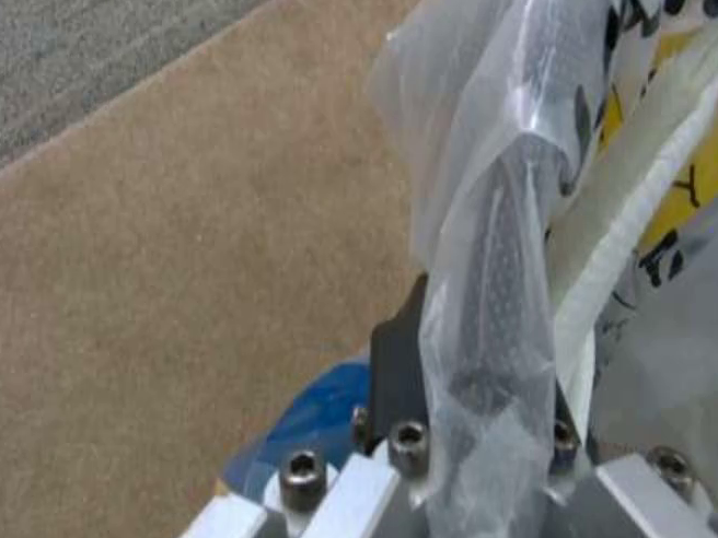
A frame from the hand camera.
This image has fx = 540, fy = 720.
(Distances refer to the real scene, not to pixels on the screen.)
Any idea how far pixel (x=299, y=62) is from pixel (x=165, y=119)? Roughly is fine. I'd say 161mm.
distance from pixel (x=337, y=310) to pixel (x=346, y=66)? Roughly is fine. The distance is about 250mm.
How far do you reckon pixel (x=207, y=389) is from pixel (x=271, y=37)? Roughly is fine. It's about 334mm.
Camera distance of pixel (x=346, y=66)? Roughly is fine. Somewhere near 659mm.
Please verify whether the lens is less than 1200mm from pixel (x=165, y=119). Yes
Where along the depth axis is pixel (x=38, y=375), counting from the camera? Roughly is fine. Estimated at 451mm.
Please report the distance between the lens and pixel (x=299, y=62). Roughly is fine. Depth: 644mm.
